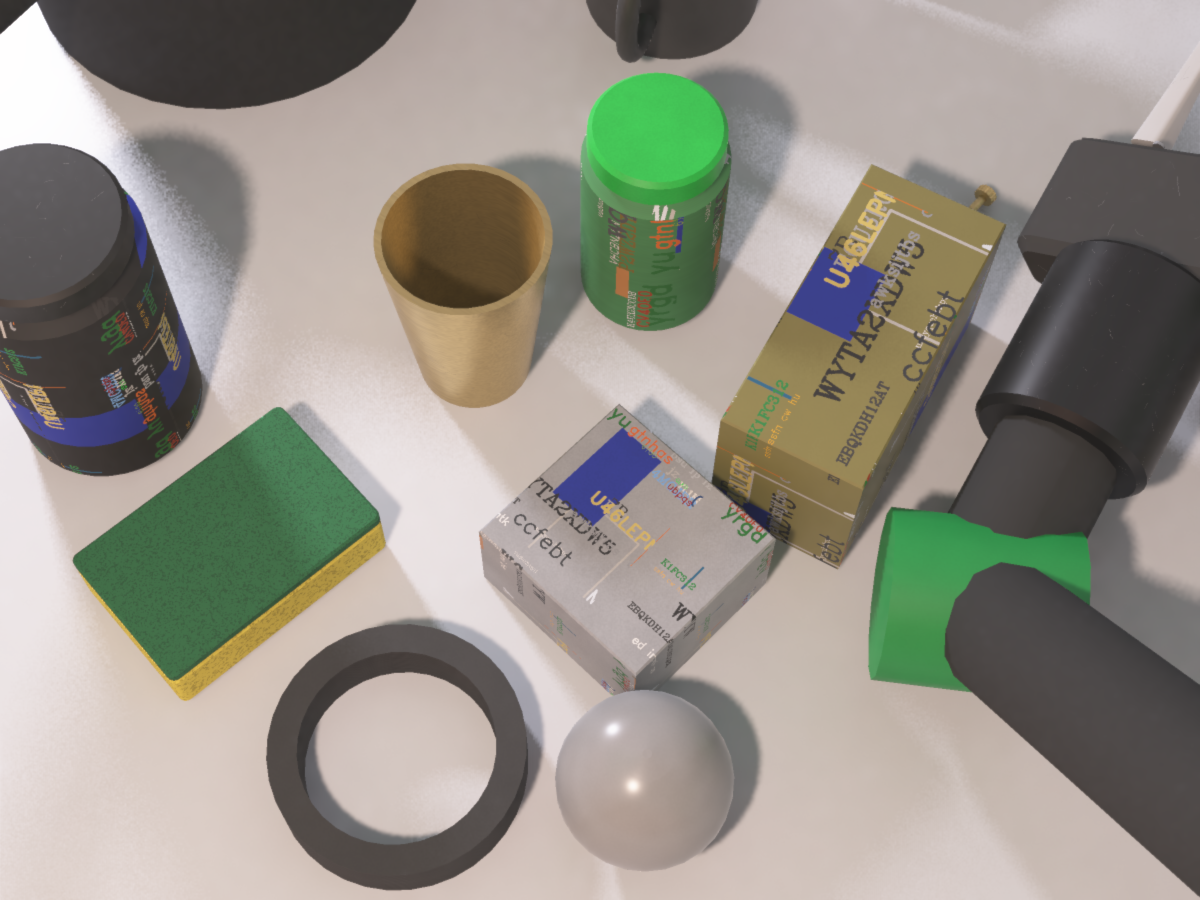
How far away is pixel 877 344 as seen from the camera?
0.737m

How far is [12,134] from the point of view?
2.862ft

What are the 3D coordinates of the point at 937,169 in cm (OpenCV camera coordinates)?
(15.5, -12.9, 86.8)

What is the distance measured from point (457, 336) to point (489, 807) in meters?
0.181

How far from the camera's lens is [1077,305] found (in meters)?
0.722

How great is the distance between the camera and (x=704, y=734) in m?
0.690

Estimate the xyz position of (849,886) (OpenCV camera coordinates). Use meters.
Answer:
(0.095, 0.167, 0.723)

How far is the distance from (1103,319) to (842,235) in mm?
109

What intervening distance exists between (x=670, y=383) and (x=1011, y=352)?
0.154 meters

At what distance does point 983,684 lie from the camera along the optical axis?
2.168 ft

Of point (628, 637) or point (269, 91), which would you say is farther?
point (269, 91)

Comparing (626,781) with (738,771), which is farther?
(738,771)

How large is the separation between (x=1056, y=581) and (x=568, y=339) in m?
0.248

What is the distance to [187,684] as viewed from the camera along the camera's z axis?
739 millimetres

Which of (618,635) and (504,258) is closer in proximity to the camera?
(618,635)

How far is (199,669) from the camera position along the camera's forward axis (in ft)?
2.416

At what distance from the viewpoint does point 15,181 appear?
693 mm
